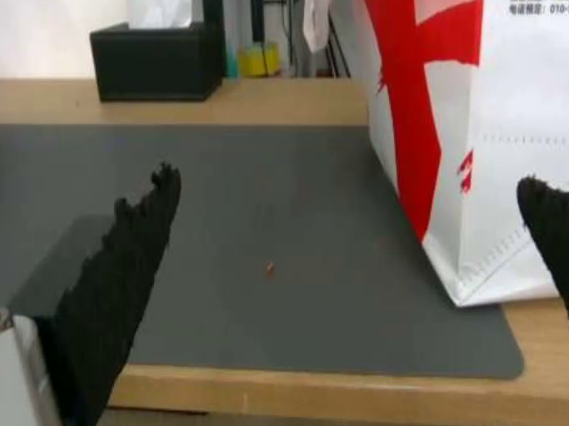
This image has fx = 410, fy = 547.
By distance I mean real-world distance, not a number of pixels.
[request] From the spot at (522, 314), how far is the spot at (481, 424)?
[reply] about 3.0 inches
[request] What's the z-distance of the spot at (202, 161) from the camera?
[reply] about 21.2 inches
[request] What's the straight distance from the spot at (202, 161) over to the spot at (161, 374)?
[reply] about 11.4 inches
